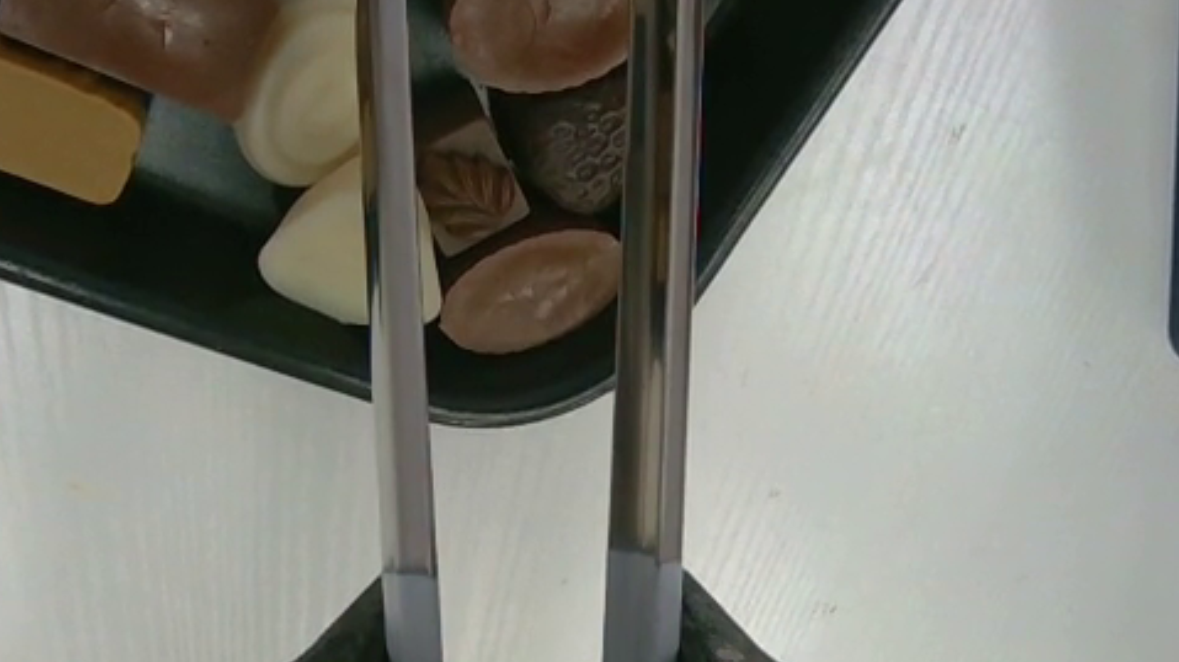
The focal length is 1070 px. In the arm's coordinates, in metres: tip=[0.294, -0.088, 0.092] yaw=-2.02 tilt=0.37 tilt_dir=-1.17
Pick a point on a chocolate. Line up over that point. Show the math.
Chocolate: pixel (537, 6)
Going straight down, the gripper lands at: (450, 354)
Gap right in the image ≈ 0.017 m
Gap up in the image ≈ 0.061 m
Image right, in the arm's axes = (cos(yaw), sin(yaw)) = (cos(-2.02), sin(-2.02)) = (-0.434, -0.901)
Image up, in the arm's axes = (-sin(yaw), cos(yaw)) = (0.901, -0.434)
Move = gap right * image right + gap up * image up = 0.017 * (-0.434, -0.901) + 0.061 * (0.901, -0.434) = (0.048, -0.042) m
Goal = tip + move = (0.294, -0.088) + (0.048, -0.042) = (0.342, -0.130) m
Length of the move = sqrt(0.048^2 + (-0.042)^2) = 0.064 m
Lined up already (within 0.02 m)? 0.064 >= 0.02, so no
